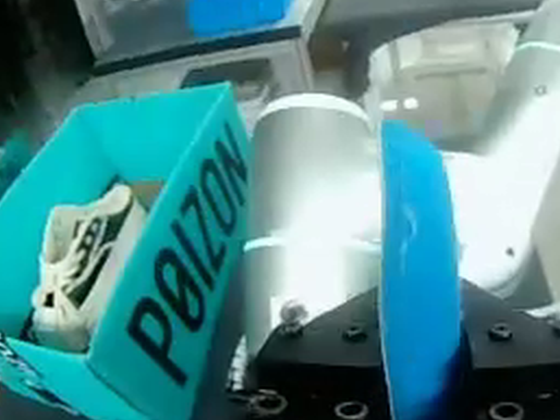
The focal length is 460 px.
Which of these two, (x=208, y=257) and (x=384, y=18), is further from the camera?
(x=384, y=18)

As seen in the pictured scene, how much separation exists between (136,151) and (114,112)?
6.9cm

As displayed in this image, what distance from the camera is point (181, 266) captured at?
1.480 ft

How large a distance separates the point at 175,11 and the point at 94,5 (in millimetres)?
2537

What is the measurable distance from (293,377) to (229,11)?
1.305 metres

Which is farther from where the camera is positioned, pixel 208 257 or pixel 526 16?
pixel 526 16

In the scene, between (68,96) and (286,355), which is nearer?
(286,355)

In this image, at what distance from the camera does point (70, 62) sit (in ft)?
11.096

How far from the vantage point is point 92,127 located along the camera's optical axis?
68.7cm

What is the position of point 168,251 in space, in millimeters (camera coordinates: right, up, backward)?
(-107, -41, -431)

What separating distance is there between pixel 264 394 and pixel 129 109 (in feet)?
2.027

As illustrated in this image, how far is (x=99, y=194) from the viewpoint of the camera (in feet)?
2.294

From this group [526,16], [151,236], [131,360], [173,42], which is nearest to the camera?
[131,360]

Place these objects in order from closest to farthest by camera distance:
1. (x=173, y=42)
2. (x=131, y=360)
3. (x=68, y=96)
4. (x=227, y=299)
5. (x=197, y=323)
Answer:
(x=131, y=360), (x=197, y=323), (x=227, y=299), (x=173, y=42), (x=68, y=96)

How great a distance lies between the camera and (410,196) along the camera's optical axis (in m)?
0.099

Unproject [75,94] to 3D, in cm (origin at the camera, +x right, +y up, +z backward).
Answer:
(-165.3, 77.9, -328.3)

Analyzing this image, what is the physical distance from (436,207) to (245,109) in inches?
57.43

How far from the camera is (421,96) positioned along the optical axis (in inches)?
76.05

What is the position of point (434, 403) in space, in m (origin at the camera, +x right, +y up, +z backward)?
(0.030, -0.043, -0.091)

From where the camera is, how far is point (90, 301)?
0.467 metres

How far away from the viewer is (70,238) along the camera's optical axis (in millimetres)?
560

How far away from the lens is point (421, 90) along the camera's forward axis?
1980 millimetres

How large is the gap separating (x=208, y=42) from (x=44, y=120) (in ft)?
7.757
